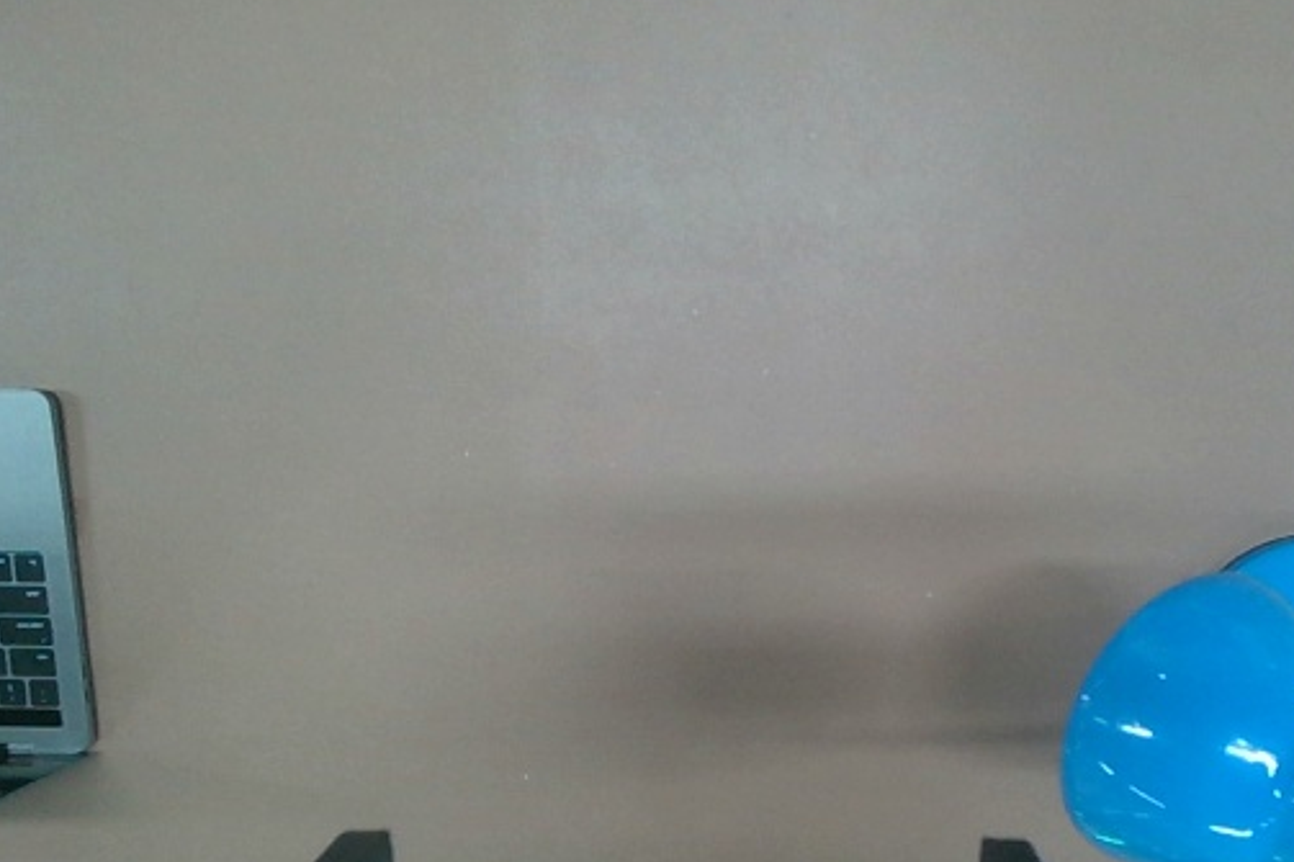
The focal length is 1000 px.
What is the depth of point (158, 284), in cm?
53.8
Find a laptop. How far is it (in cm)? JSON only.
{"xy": [11, 634], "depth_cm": 56.3}
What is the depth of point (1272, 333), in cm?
53.5
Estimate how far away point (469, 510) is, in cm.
55.6
